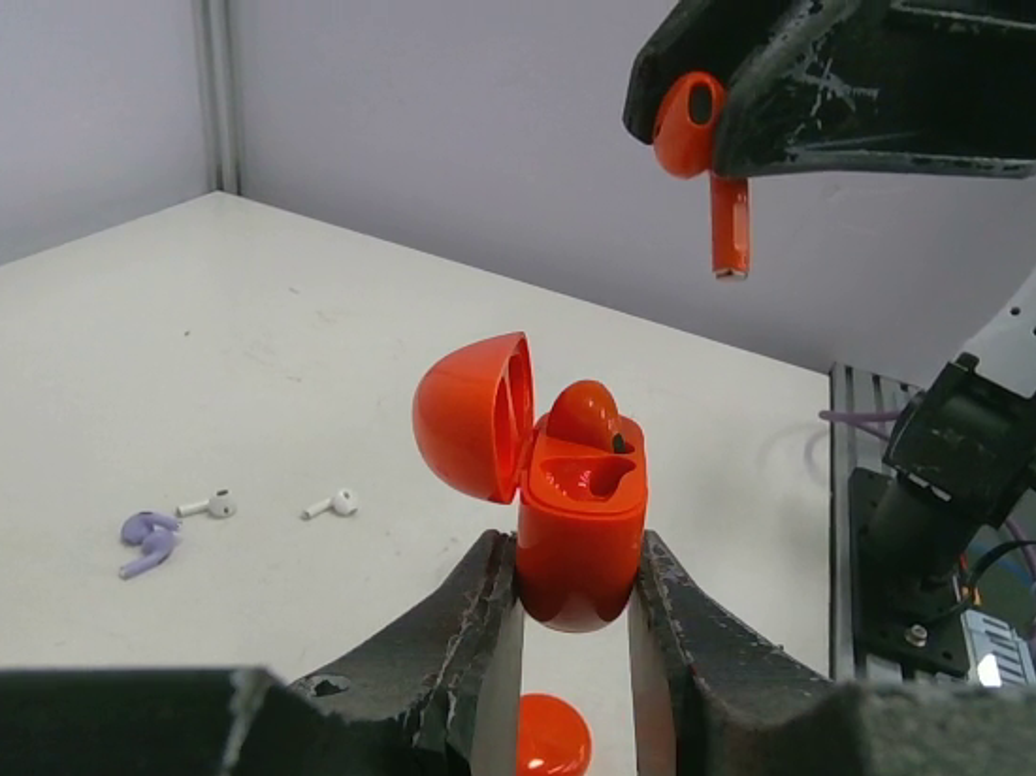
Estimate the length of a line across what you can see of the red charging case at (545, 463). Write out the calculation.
Real span ≈ 4.7 cm
Edges: (466, 347), (630, 588)
Apparent span = √((630 - 466)² + (588 - 347)²) = 292 px
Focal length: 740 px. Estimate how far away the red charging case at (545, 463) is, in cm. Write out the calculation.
Distance from the camera = focal length × real span / apparent span = 740 × 4.7 / 292 = 11.9 cm
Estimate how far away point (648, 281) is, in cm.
79.1
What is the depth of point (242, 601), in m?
0.39
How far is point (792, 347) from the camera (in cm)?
78.7
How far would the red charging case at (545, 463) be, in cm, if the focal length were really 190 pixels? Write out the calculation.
Distance from the camera = focal length × real span / apparent span = 190 × 4.7 / 292 = 3.1 cm
